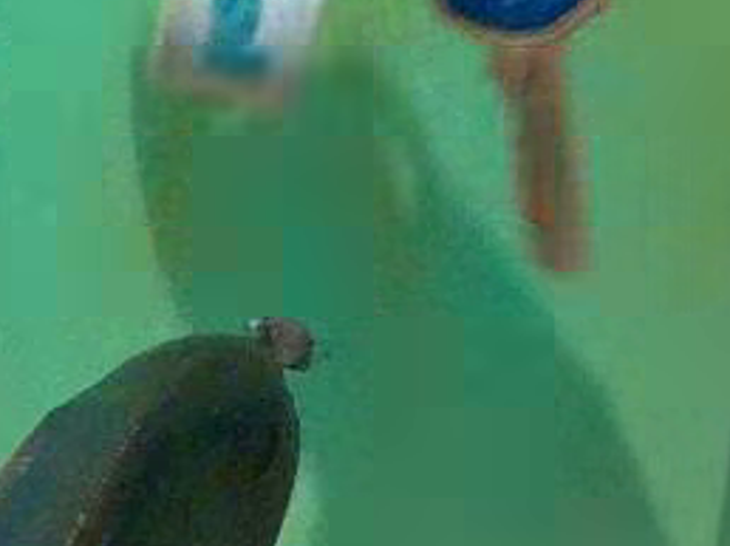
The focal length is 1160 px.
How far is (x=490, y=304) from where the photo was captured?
7.80 inches

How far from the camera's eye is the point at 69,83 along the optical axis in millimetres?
145

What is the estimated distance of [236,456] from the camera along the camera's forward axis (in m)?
0.087

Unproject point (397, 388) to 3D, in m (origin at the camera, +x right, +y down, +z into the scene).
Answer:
(0.006, 0.019, 0.194)

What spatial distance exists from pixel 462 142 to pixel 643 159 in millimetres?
43

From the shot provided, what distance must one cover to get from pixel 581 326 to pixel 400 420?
0.041 meters

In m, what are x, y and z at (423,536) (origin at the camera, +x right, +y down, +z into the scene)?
(0.011, 0.048, 0.211)

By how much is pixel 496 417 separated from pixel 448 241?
4.0 cm

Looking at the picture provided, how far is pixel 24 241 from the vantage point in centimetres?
15.0

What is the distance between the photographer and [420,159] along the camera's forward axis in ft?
0.585

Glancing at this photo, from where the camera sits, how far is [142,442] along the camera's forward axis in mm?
77

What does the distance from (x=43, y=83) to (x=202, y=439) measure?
7.5cm

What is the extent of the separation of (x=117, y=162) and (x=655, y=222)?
105 mm

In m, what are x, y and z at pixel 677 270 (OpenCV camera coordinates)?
(0.062, -0.001, 0.223)

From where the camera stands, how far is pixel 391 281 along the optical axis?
18.5cm

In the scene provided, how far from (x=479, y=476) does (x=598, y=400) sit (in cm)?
3.0

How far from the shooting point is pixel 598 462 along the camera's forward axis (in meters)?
0.233

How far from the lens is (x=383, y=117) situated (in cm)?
17.1
